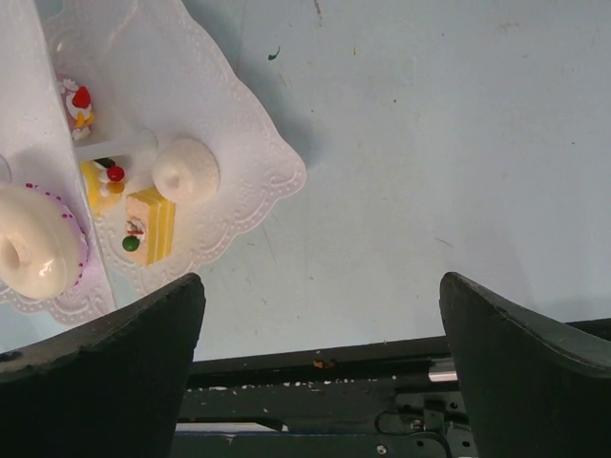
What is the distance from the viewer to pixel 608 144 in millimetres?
245

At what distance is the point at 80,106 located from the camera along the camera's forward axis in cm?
37.2

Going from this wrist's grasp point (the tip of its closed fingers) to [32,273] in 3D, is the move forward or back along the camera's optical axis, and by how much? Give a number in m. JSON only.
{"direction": "forward", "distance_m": 0.088}

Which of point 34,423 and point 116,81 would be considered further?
point 116,81

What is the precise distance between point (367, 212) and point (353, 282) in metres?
0.065

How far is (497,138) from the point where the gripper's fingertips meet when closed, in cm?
18.9

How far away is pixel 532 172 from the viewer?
0.877 ft

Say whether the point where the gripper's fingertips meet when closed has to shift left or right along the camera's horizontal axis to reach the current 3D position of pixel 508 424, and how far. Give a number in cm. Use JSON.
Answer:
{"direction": "right", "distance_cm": 4.1}

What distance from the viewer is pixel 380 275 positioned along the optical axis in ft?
1.106

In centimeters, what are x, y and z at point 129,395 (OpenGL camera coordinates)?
(-4.0, -3.8, -9.4)

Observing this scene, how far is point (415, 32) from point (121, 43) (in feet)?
0.810

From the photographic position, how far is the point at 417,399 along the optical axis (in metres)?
0.351

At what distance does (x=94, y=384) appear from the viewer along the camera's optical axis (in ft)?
0.262

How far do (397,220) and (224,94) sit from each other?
169 millimetres

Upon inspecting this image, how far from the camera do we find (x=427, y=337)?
0.341 meters

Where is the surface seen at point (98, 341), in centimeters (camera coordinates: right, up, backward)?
(-4.2, -2.3, -8.6)

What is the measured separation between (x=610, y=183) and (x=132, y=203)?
366 mm

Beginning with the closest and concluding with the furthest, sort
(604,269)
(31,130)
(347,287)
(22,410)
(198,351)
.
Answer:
(22,410) < (31,130) < (604,269) < (347,287) < (198,351)

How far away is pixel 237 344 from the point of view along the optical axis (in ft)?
1.405

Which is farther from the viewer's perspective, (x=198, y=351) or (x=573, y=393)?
(x=198, y=351)

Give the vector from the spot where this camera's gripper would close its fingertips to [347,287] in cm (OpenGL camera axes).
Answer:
(3.2, -3.2, -20.4)

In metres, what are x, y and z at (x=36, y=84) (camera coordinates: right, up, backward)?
(-0.144, 0.078, -0.224)

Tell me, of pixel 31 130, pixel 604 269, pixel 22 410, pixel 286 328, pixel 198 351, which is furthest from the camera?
pixel 198 351

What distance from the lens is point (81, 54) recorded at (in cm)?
36.4

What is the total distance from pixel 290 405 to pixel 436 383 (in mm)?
158

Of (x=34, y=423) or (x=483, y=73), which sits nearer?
(x=34, y=423)

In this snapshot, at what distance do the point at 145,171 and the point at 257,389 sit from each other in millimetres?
249
